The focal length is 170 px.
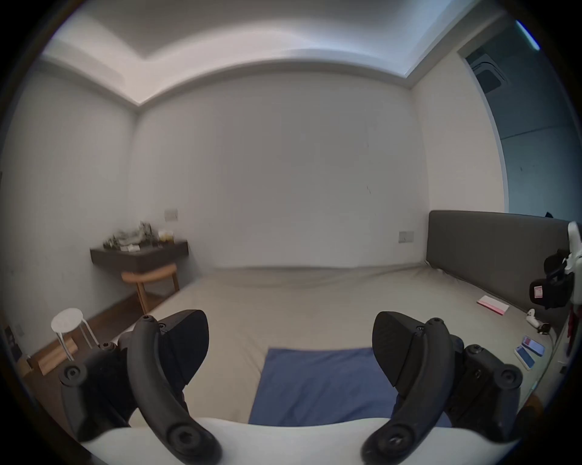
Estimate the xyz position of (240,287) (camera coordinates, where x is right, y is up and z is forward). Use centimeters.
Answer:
(-32.9, -35.0, 105.4)

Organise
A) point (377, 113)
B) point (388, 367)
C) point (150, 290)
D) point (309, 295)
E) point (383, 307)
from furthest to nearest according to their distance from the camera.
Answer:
point (150, 290), point (377, 113), point (309, 295), point (383, 307), point (388, 367)

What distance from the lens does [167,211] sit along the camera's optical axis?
4.590ft

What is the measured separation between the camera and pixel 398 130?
3.993 ft

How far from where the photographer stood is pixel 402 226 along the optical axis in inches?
52.32

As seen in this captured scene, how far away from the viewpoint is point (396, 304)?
2.453 feet

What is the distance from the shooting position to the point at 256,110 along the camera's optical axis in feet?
4.104

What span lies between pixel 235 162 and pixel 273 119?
49.0cm

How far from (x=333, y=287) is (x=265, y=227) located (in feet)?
2.318

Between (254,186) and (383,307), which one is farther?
(254,186)

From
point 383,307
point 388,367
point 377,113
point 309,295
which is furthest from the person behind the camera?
point 377,113

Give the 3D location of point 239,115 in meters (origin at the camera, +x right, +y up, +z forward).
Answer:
(-0.466, 1.052, 1.262)

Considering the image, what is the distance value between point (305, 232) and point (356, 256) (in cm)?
48.7

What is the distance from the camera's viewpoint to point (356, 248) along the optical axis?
1372 millimetres

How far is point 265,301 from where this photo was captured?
88.0 cm

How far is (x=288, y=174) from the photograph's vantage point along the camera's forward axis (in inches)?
52.00

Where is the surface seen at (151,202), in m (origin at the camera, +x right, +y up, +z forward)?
(-1.459, 0.324, 1.395)

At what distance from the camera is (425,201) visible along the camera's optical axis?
128.2 centimetres

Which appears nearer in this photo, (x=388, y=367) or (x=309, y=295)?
(x=388, y=367)

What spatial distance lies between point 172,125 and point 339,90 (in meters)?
1.698

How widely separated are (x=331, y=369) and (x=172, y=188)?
5.929 ft

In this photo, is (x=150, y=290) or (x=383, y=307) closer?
(x=383, y=307)

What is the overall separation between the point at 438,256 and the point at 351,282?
88.3cm
